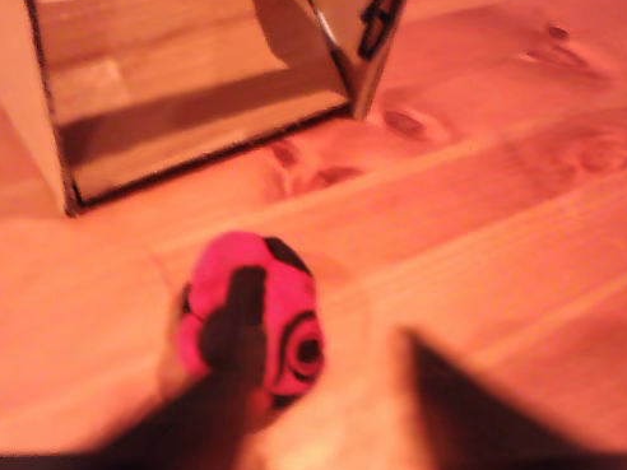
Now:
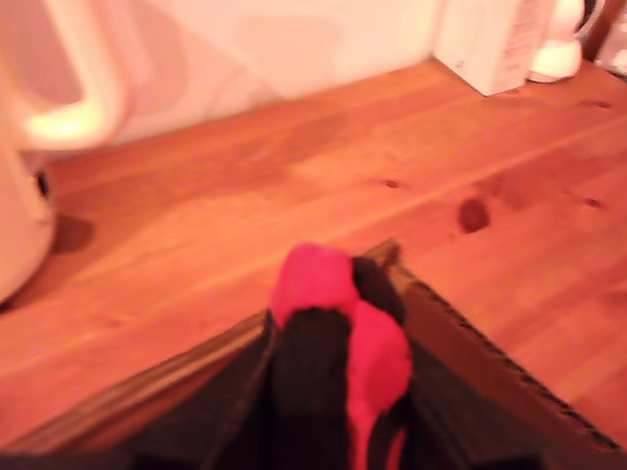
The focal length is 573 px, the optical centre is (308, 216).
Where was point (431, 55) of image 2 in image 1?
out of view
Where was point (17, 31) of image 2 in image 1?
out of view
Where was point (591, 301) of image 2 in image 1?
out of view
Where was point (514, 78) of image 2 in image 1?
out of view
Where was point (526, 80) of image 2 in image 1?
out of view
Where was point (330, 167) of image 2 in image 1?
out of view
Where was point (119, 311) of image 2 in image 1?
out of view
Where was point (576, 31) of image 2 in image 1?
out of view
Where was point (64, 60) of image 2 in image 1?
out of view
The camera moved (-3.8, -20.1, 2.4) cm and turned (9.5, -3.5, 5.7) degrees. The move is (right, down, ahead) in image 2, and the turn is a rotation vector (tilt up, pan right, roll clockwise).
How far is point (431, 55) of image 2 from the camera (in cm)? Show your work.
Match in image 1: out of view, so can't triangulate
Depth by eye ≈ 64.9 cm
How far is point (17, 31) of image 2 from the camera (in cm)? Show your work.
Match in image 1: out of view, so can't triangulate
Depth by eye ≈ 30.9 cm
